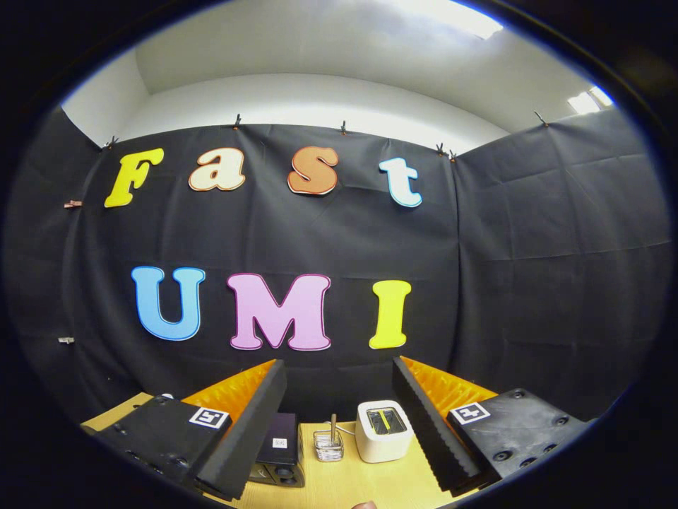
Please verify whether the lens is less than 19 cm from the white boxy appliance @ column 383, row 431. (Y/N)

N

Please verify whether the lens is less than 80 cm from the surface at column 452, row 197. (Y/N)

N

Please verify whether the lens is less than 50 cm from the surface at column 372, row 244. (Y/N)

N

Please verify whether the lens is less than 78 cm from the surface at column 429, row 98. (Y/N)

N

Please verify whether the lens is less than 200 cm from the surface at column 340, row 148. (Y/N)

Y

